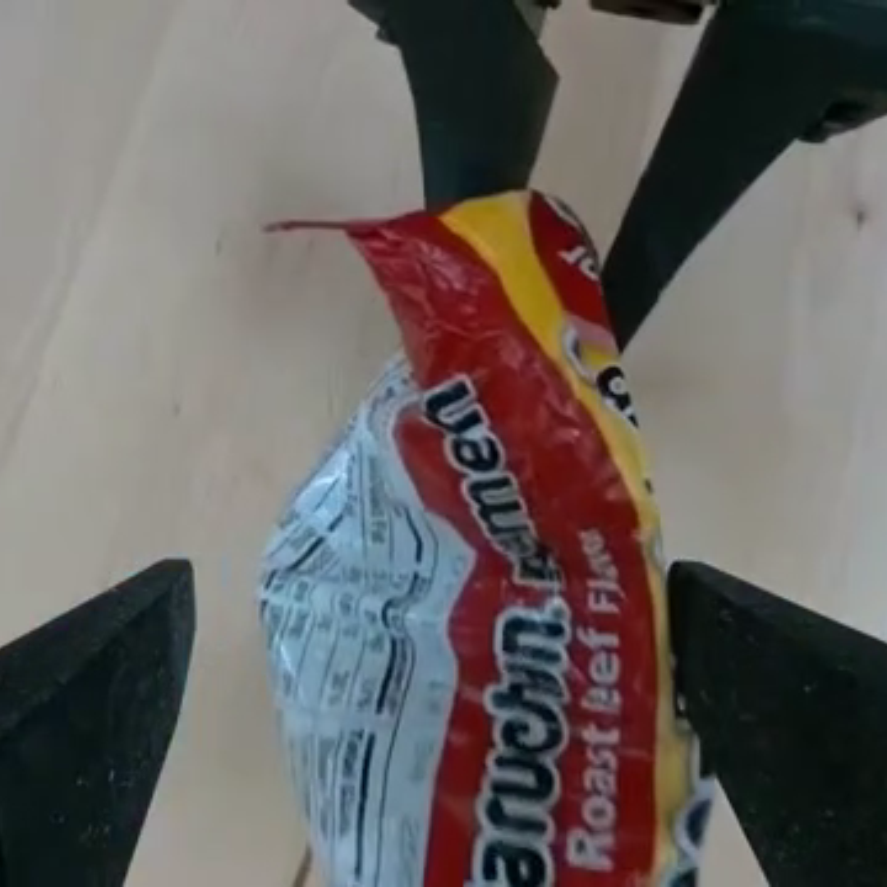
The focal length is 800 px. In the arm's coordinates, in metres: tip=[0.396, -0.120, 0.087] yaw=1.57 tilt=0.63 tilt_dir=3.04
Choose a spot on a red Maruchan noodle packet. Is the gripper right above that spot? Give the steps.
Red Maruchan noodle packet: at (489, 740)
Where the gripper would land: (426, 591)
Offset right in the image ≈ 0.007 m
Offset up in the image ≈ -0.019 m
Image right, in the arm's axes = (cos(yaw), sin(yaw)) = (cos(1.57), sin(1.57)) = (0.001, 1.000)
Image up, in the arm's axes = (-sin(yaw), cos(yaw)) = (-1.000, 0.001)
Move = offset right × image right + offset up × image up = 0.007 × (0.001, 1.000) + (-0.019) × (-1.000, 0.001) = (0.019, 0.007) m
Goal = tip + move = (0.396, -0.120) + (0.019, 0.007) = (0.415, -0.113) m
Length of the move = √(0.019² + 0.007²) = 0.02025 m
Lined up (within 0.02 m)? 0.02025 ≥ 0.02, so no
